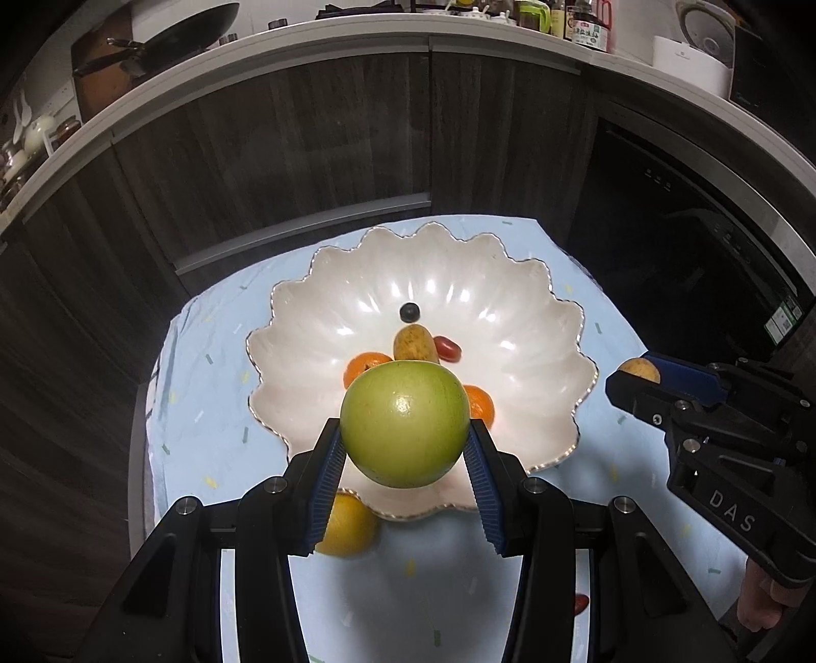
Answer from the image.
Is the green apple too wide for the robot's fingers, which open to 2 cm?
Yes.

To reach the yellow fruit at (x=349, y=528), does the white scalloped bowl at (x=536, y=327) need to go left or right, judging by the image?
Left.

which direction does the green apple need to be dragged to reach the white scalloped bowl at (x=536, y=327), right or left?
Right.

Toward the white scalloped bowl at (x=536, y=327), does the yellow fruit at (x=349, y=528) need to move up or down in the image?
Up.

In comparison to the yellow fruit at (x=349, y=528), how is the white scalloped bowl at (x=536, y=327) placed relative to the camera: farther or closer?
Farther.

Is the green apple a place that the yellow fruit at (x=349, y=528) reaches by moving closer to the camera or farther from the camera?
Closer.

